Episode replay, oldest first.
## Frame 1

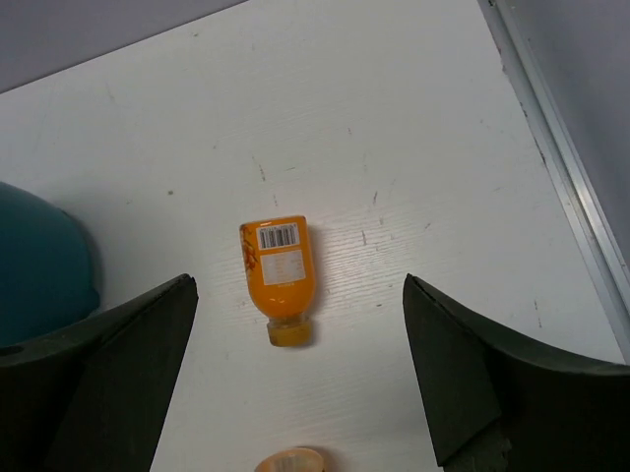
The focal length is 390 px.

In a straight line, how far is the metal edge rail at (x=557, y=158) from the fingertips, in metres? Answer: About 0.356m.
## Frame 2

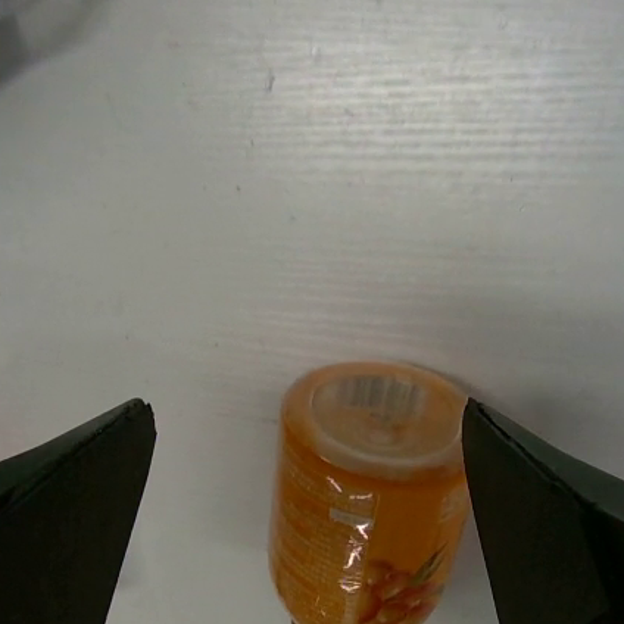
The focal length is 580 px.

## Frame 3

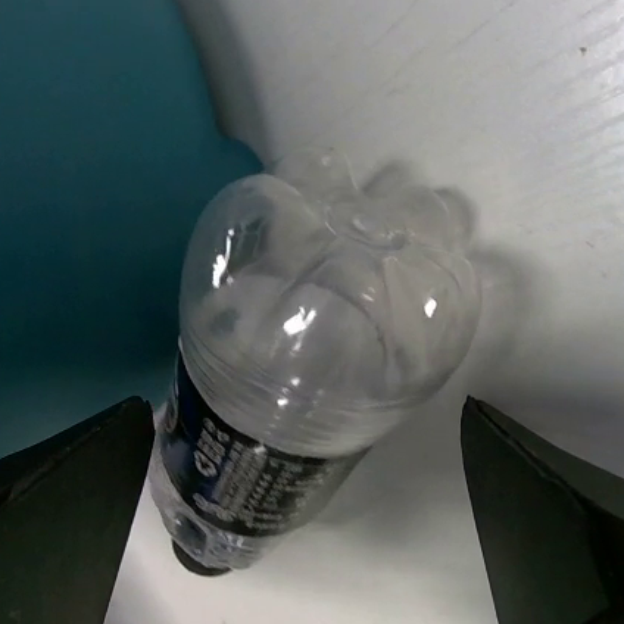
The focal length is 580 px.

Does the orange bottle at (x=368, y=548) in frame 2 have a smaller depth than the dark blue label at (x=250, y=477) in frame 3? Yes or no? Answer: No.
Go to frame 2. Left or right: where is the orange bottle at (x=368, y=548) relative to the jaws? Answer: Right.
